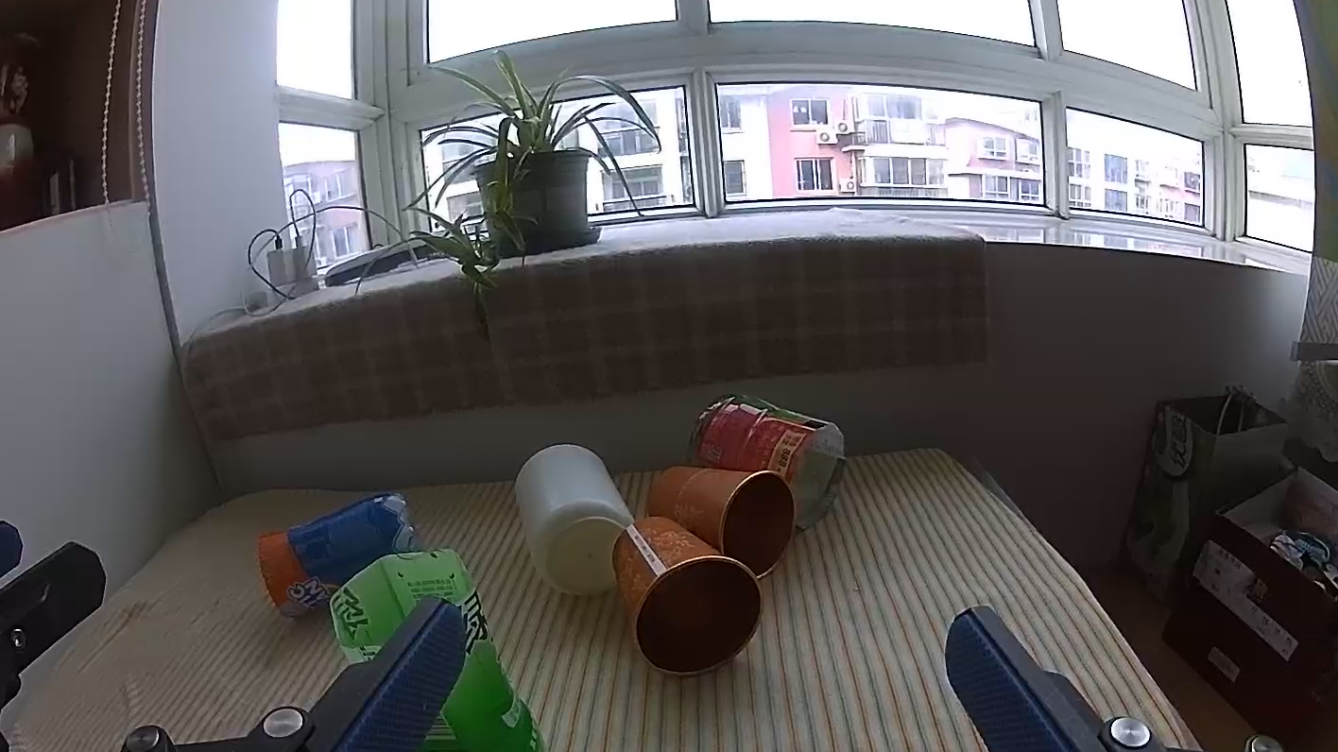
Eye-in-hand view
Suppose the robot is aiming for the red cup at (773, 443) but is positioned above the white cup at (570, 523) by mistake. To fix this, should it move right or left?
A: left
B: right
B: right
Scanning the picture left to right like English text, which would you reach first, the white cup at (570, 523) or the red cup at (773, 443)?
A: the white cup
B: the red cup
A: the white cup
